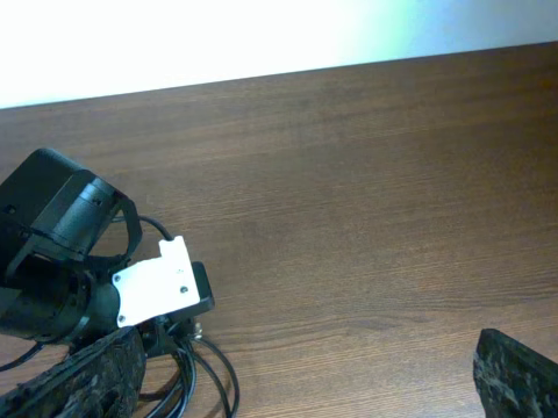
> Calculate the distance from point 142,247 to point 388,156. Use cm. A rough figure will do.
37
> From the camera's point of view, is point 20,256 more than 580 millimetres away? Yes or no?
No
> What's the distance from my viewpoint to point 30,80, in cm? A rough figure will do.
58
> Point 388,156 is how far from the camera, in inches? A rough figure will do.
22
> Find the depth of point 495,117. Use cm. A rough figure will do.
57
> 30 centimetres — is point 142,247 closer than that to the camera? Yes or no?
No
